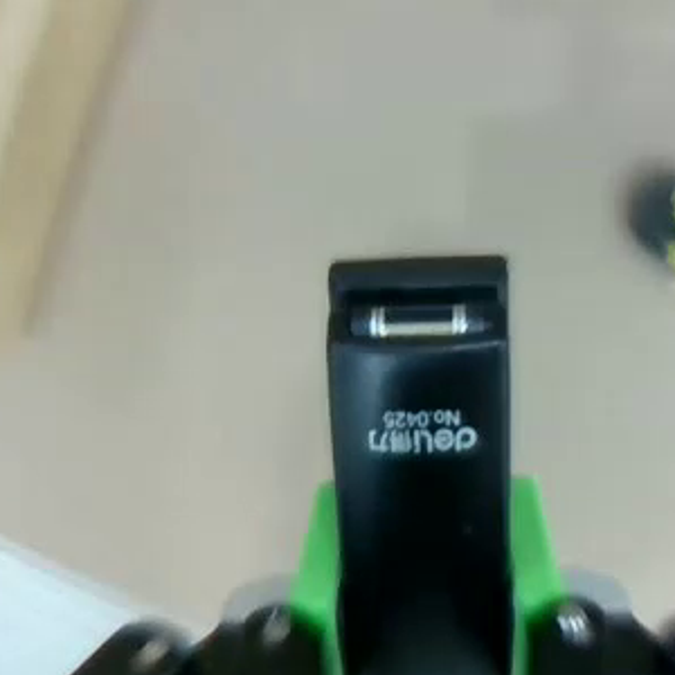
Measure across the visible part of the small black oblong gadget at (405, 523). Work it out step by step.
Physical size ≈ 2.5 cm
Opposite edges: (340, 525), (509, 522)
Apparent size = √((509 − 340)² + (525 − 522)²) = 169 px
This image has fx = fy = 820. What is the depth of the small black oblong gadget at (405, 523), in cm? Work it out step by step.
Distance from the camera = focal length × physical size ÷ apparent size = 820 × 2.5 ÷ 169 = 12.1 cm
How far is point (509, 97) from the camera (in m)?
0.344
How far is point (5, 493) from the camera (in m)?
0.401
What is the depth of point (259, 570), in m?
0.419
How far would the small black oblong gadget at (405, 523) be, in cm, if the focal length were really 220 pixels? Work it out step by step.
Distance from the camera = focal length × physical size ÷ apparent size = 220 × 2.5 ÷ 169 = 3.3 cm
